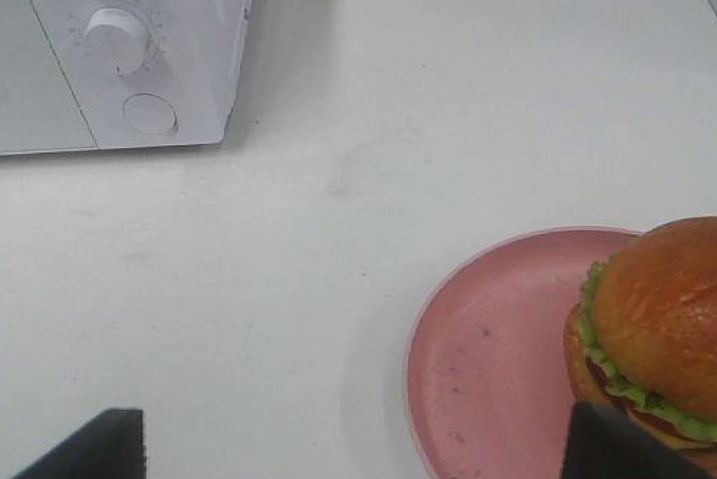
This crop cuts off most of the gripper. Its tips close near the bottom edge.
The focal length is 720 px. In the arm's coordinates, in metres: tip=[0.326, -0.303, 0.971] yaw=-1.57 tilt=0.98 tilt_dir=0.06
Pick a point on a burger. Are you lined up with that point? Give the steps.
Burger: at (690, 327)
Where the gripper would land if lowered vertically: below the picture
Error right in the picture ≈ 0.136 m
Error up in the picture ≈ 0.114 m
Picture right, in the arm's axes = (cos(yaw), sin(yaw)) = (cos(-1.57), sin(-1.57)) = (0.001, -1.000)
Picture up, in the arm's axes = (-sin(yaw), cos(yaw)) = (1.000, 0.001)
Move = error right × picture right + error up × picture up = 0.136 × (0.001, -1.000) + 0.114 × (1.000, 0.001) = (0.114, -0.136) m
Goal = tip + move = (0.326, -0.303) + (0.114, -0.136) = (0.440, -0.439) m
Length of the move = √(0.114² + (-0.136)²) = 0.177 m
Lined up (within 0.02 m)? 0.177 ≥ 0.02, so no
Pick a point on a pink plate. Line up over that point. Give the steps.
Pink plate: at (489, 391)
Where the gripper would land if lowered vertically: below the picture
Error right in the picture ≈ 0.060 m
Error up in the picture ≈ 0.127 m
Picture right, in the arm's axes = (cos(yaw), sin(yaw)) = (cos(-1.57), sin(-1.57)) = (0.001, -1.000)
Picture up, in the arm's axes = (-sin(yaw), cos(yaw)) = (1.000, 0.001)
Move = error right × picture right + error up × picture up = 0.060 × (0.001, -1.000) + 0.127 × (1.000, 0.001) = (0.127, -0.060) m
Goal = tip + move = (0.326, -0.303) + (0.127, -0.060) = (0.453, -0.363) m
Length of the move = √(0.127² + (-0.060)²) = 0.140 m
Lined up already (within 0.02 m)? 0.140 ≥ 0.02, so no
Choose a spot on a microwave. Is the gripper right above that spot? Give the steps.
Microwave: at (29, 53)
Where the gripper would land if lowered vertically: below the picture
Error right in the picture ≈ -0.218 m
Error up in the picture ≈ 0.345 m
Picture right, in the arm's axes = (cos(yaw), sin(yaw)) = (cos(-1.57), sin(-1.57)) = (0.001, -1.000)
Picture up, in the arm's axes = (-sin(yaw), cos(yaw)) = (1.000, 0.001)
Move = error right × picture right + error up × picture up = -0.218 × (0.001, -1.000) + 0.345 × (1.000, 0.001) = (0.345, 0.218) m
Goal = tip + move = (0.326, -0.303) + (0.345, 0.218) = (0.671, -0.085) m
Length of the move = √(0.345² + 0.218²) = 0.408 m
Lined up (within 0.02 m)? 0.408 ≥ 0.02, so no
